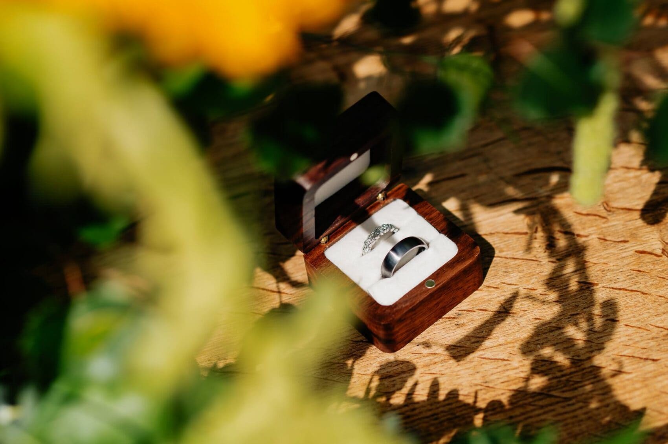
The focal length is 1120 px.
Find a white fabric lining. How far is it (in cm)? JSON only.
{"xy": [374, 258], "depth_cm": 45.4}
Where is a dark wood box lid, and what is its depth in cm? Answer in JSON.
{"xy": [340, 175], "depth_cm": 45.0}
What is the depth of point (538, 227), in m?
0.47
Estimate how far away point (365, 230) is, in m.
0.46
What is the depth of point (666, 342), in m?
0.45
